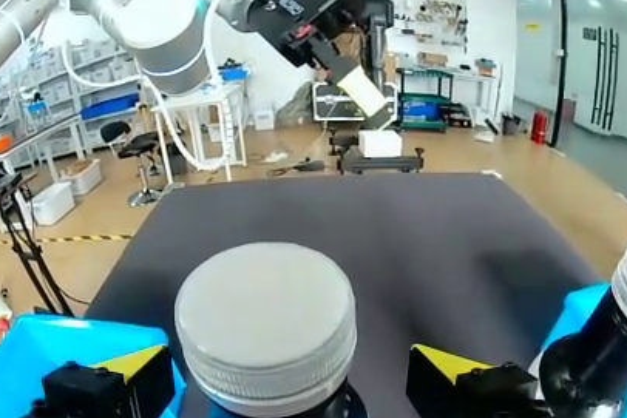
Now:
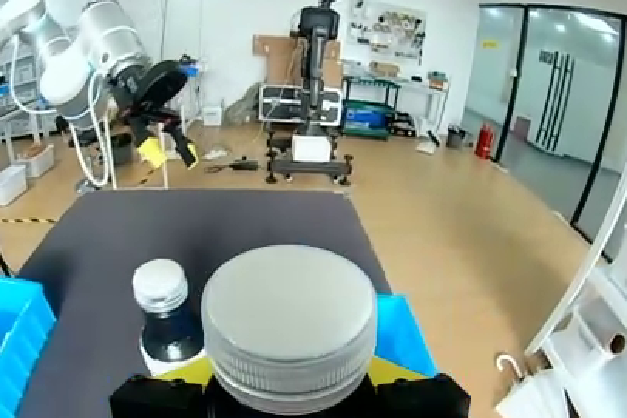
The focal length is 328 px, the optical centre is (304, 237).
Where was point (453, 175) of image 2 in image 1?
[513, 162]
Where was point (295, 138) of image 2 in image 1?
[363, 133]
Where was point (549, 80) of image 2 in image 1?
[596, 58]
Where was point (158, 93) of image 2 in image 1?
[330, 18]
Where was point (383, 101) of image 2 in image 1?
[437, 91]
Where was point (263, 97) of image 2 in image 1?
[316, 96]
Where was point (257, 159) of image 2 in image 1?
[322, 159]
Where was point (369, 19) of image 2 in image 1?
[411, 9]
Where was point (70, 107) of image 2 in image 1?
[168, 54]
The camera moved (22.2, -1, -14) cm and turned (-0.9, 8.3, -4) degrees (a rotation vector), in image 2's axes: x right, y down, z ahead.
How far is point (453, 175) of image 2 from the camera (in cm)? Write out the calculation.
Same point in image 1: (513, 162)
Lens distortion: too large to triangulate
Depth ≈ 310.4 cm
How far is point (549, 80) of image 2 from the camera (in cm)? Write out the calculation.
Same point in image 1: (596, 58)
Lens distortion: too large to triangulate
Depth ≈ 258.7 cm
